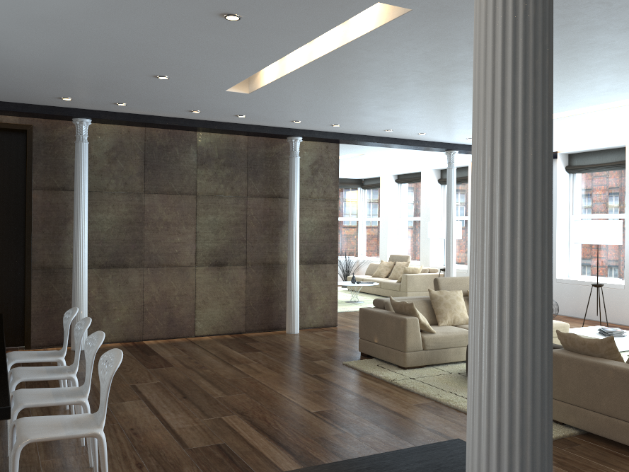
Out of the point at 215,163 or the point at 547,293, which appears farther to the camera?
the point at 215,163

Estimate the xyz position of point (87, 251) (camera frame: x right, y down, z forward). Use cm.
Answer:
(-287, 20, 802)

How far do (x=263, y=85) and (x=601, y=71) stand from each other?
3.20m

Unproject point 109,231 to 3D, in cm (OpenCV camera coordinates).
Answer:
(-271, -7, 838)

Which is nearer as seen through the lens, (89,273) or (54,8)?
(54,8)

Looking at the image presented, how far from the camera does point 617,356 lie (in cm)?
471

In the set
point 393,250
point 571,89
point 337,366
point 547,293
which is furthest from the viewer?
point 393,250

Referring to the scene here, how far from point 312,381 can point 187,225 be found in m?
3.43

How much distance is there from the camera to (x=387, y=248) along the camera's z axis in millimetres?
16603

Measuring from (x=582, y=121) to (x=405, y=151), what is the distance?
3.87 meters

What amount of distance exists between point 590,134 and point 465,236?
5337 millimetres

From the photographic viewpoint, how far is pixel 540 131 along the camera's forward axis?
1.23 meters

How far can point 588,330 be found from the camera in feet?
28.2

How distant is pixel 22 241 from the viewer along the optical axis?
813cm

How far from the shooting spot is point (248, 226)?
9.25 metres

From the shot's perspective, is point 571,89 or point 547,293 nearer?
point 547,293

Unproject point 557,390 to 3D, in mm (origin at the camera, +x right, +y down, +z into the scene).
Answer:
(1928, 1225, 4947)

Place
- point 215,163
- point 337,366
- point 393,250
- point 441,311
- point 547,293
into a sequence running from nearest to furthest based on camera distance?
1. point 547,293
2. point 337,366
3. point 441,311
4. point 215,163
5. point 393,250

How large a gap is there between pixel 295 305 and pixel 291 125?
2611mm

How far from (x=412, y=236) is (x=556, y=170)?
5204 millimetres

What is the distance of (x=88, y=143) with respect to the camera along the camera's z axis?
8034 millimetres

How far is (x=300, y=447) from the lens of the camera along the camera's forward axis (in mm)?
4488

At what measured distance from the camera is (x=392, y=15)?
428 cm
